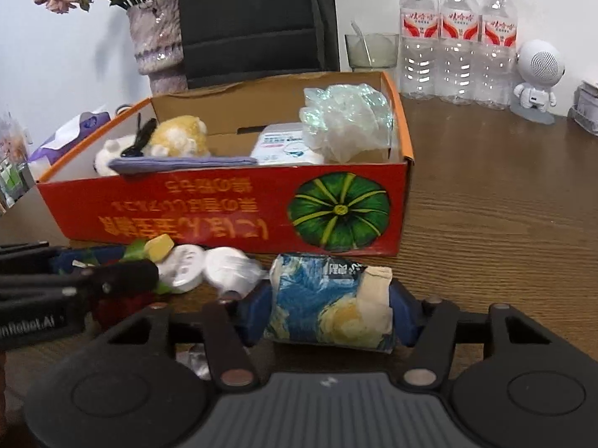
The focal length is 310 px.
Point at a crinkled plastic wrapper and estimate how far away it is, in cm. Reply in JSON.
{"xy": [327, 301], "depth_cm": 12.5}
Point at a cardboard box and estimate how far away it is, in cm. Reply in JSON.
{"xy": [332, 208], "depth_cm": 17.7}
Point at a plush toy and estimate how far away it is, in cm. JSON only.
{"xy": [179, 137], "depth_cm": 23.6}
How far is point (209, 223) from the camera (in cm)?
19.6
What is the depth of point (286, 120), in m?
0.374
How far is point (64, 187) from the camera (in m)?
0.191
